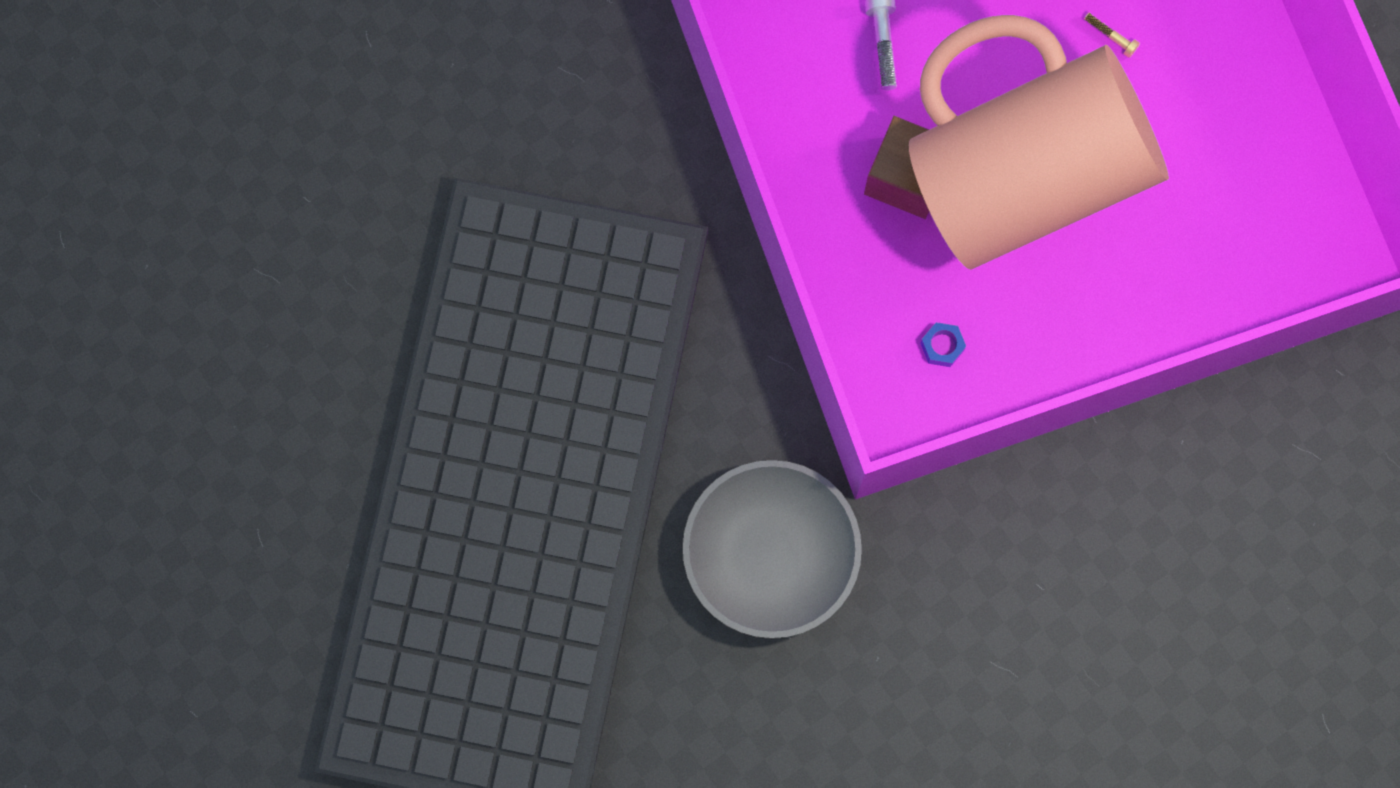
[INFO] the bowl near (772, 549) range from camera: 1.08 meters
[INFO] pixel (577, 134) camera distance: 1.13 meters
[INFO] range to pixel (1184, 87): 1.13 meters
